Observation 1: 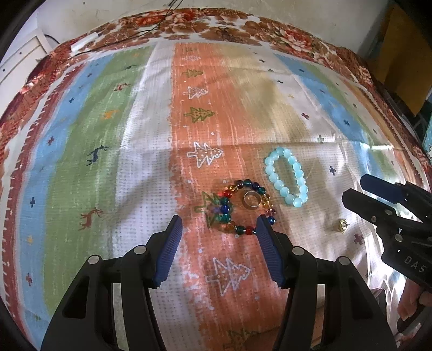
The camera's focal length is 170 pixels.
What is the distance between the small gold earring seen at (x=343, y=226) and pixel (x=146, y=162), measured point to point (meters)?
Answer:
0.267 m
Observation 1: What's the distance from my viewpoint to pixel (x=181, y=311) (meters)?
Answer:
0.111 m
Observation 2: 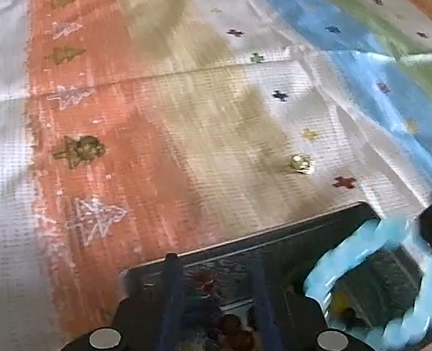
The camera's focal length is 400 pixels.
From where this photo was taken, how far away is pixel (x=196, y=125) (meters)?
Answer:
0.334 m
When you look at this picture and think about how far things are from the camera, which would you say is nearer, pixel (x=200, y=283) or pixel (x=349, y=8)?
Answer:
pixel (x=200, y=283)
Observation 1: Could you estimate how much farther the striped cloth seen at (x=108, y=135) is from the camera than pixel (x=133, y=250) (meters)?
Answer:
0.116 m
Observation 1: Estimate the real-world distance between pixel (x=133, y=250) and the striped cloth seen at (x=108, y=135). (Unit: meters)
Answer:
0.186 m
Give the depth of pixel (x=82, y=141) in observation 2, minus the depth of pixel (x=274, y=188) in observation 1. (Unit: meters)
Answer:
0.114 m
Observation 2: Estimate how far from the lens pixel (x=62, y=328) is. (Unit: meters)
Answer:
0.204 m
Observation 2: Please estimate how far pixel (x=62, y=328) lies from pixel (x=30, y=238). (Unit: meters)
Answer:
0.066 m
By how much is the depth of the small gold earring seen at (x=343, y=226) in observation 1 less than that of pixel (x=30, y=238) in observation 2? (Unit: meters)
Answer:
0.064 m
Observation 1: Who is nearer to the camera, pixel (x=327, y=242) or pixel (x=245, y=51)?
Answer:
pixel (x=327, y=242)
